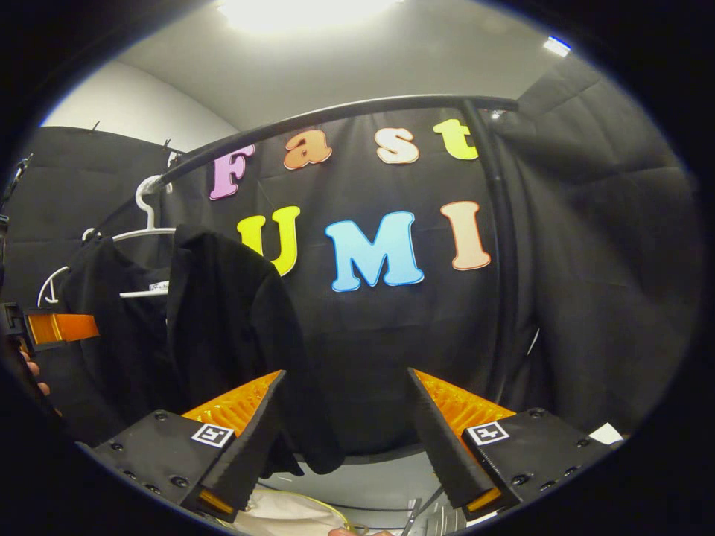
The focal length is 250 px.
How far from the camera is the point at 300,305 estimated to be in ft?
2.922

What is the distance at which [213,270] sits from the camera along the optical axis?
28.6cm

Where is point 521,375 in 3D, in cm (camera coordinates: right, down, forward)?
(74.1, 53.3, 76.6)

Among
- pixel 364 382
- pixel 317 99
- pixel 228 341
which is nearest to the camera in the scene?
pixel 228 341

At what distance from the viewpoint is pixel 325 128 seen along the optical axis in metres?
0.943

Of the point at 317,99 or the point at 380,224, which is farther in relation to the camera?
the point at 317,99

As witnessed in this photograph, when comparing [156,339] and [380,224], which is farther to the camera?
[380,224]

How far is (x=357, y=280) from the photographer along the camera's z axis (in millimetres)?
879

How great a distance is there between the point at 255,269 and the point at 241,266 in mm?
23

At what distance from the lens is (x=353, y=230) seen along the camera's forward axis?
891mm

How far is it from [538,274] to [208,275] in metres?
0.953

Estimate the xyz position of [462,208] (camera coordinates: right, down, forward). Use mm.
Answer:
(407, -262, 826)

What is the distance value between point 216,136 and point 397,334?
3476 millimetres

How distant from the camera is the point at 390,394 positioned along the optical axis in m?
0.847

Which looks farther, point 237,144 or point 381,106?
point 237,144

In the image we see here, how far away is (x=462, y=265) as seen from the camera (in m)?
0.819

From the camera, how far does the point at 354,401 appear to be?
2.802 feet

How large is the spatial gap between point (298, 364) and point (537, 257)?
33.69 inches

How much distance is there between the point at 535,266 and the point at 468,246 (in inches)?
11.13

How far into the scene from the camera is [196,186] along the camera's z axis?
3.211ft

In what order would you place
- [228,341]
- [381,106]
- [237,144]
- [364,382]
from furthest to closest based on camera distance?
[364,382]
[228,341]
[237,144]
[381,106]

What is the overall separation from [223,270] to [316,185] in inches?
29.07

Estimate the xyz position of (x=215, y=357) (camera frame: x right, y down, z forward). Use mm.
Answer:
(-187, 135, 253)
